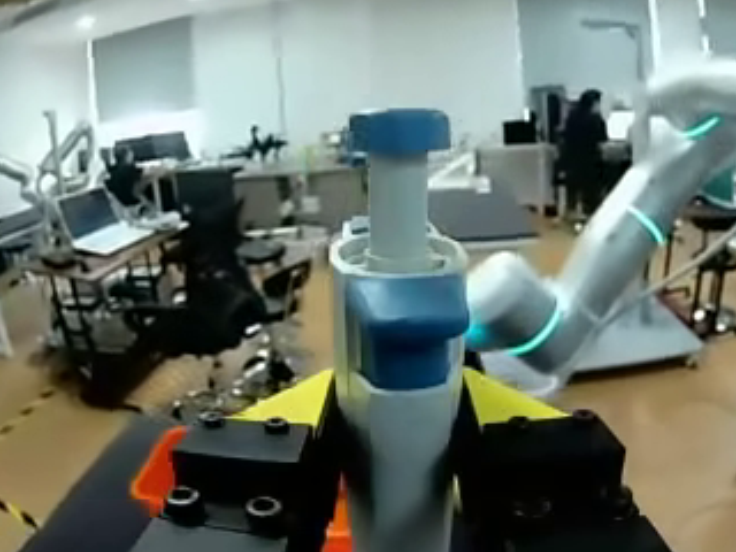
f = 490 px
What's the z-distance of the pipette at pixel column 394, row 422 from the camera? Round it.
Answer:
about 3 inches
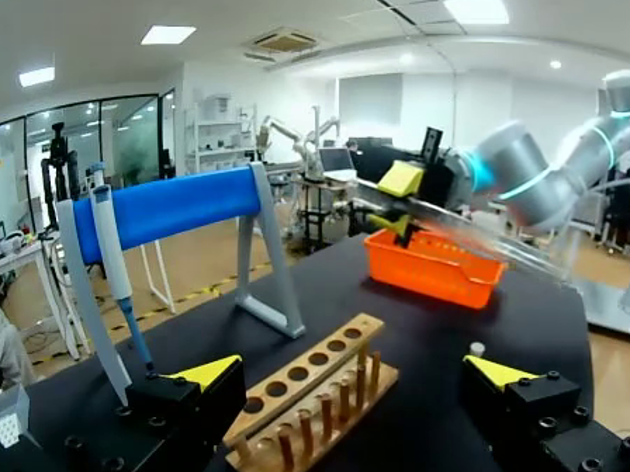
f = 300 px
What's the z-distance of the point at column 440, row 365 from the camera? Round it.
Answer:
about 15 inches
